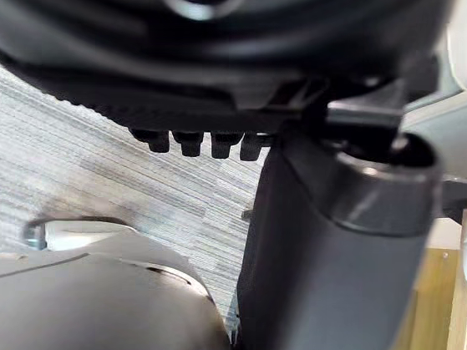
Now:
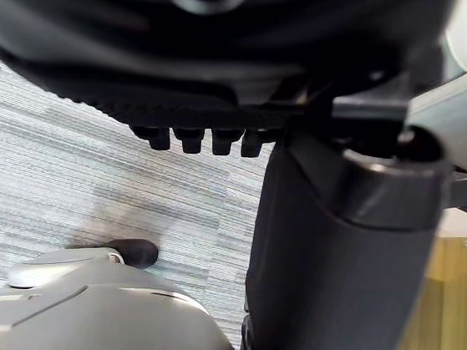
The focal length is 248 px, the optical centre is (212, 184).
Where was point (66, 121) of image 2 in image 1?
hidden
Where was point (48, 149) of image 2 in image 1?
[38, 113]
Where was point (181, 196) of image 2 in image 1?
[170, 180]
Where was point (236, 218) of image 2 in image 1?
[223, 209]
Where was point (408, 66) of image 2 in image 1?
on the gripper
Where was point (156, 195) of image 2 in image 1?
[145, 175]
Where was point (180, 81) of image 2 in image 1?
on the gripper
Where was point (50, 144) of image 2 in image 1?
[41, 109]
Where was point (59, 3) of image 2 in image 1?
on the gripper
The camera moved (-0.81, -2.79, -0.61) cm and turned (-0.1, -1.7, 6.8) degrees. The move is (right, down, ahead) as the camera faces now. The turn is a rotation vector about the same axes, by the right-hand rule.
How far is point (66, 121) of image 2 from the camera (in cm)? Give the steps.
In image 1: hidden, so can't triangulate
Depth by eye ≈ 52.3 cm
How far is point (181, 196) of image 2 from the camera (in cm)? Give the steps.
In image 1: (170, 180)
Lens distortion: small
With the camera's turn undone = (170, 180) rotated by (0.1, 1.7, -6.8) degrees = (177, 184)
Shift in y = 184 - 196 = -12 px
Pixels from centre = 184 - 184 = 0 px
Depth = (focal length × move down - pixels from centre × move ahead) / shift = (248 × (-2.79) - 0 × (-0.61)) / (-12) = (-691.92 - 0) / (-12) = -691.92 / (-12) = 57.7 cm
